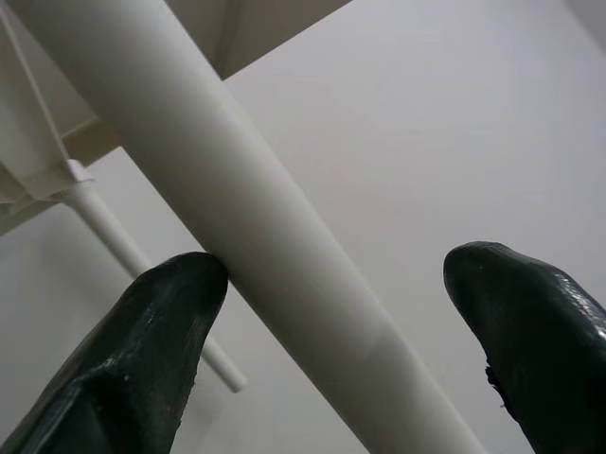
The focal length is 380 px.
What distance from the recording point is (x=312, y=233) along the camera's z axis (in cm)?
9.1

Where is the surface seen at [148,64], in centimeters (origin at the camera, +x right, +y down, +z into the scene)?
(-3.1, -3.2, 7.7)

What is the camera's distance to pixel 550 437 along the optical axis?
0.206 feet

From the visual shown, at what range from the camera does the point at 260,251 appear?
0.284 ft

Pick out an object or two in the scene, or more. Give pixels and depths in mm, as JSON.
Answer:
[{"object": "white tube", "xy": [256, 227], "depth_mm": 86}]

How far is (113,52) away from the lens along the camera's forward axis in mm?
76

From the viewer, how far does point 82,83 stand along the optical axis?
0.080 meters

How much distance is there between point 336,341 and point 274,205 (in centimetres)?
3.5

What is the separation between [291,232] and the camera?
8.8 cm

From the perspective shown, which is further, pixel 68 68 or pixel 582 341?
pixel 68 68

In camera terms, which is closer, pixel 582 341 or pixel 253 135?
pixel 582 341

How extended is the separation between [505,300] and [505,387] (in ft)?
0.058

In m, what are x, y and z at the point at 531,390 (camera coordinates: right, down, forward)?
(0.041, 0.030, 0.067)

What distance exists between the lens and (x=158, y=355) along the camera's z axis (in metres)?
0.064

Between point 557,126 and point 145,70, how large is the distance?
92.9 centimetres

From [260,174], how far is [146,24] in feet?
0.126

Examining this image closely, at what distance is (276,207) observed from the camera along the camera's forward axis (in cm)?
8.7

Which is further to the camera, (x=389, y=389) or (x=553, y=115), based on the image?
(x=553, y=115)
